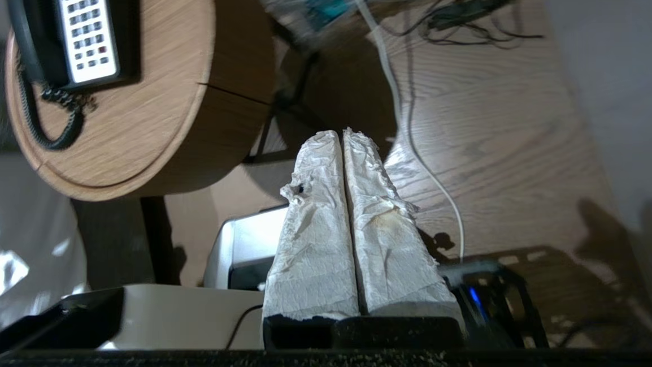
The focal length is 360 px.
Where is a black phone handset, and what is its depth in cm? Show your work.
Pixel: (74, 26)
Endpoints: (19, 55), (139, 52)
Size in the image = sqrt((139 - 19)**2 + (55 - 52)**2) = 120 px
True size ~ 15.1 cm
Distance from the camera = focal length * true size / size in the image = 360 * 15.1 / 120 = 45.3 cm
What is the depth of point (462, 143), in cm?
86.7
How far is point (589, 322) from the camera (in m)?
0.784
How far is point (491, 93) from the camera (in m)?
0.827
